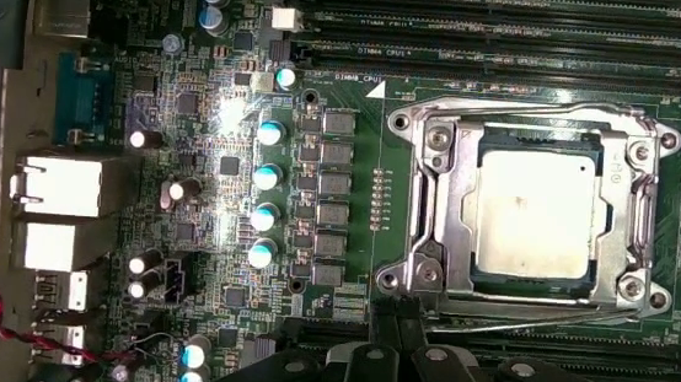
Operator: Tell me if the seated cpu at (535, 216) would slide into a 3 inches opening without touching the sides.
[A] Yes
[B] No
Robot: [A]
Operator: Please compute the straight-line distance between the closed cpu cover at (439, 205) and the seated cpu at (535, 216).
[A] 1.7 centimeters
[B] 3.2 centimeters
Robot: [B]
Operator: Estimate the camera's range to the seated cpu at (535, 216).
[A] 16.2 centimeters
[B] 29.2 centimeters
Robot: [A]
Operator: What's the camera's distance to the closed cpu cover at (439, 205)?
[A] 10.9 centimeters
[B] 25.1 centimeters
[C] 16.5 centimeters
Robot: [C]
